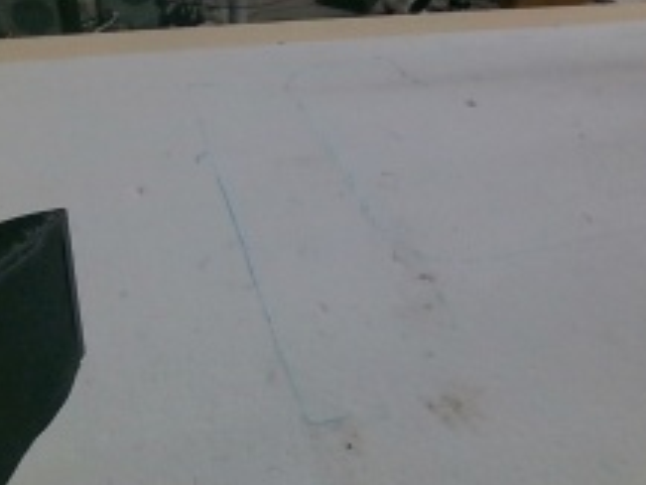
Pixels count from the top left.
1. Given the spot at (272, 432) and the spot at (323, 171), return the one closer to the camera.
the spot at (272, 432)
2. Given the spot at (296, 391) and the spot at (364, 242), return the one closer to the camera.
the spot at (296, 391)
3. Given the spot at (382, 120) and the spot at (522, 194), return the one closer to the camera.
the spot at (522, 194)
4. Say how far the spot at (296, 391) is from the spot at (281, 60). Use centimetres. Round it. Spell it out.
twenty-four centimetres
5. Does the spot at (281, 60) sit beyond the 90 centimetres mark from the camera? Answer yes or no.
no
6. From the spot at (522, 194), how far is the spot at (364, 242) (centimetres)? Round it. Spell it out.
eight centimetres
